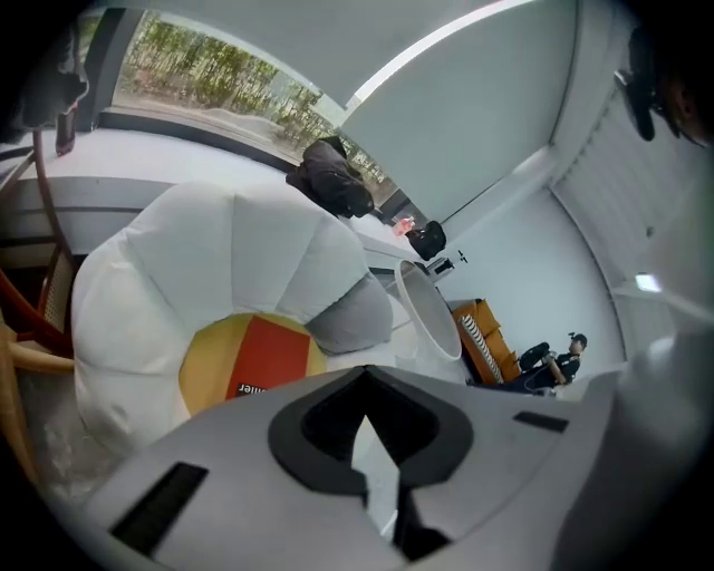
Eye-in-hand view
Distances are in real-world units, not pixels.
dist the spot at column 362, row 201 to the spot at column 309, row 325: 58 centimetres
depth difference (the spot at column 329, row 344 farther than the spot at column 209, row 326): 21 centimetres
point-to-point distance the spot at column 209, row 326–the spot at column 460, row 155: 154 centimetres
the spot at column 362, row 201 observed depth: 73 centimetres
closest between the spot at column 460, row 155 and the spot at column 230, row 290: the spot at column 230, row 290
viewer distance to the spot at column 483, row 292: 240 centimetres
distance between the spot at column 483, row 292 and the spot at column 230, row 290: 311 centimetres
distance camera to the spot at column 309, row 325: 56 centimetres
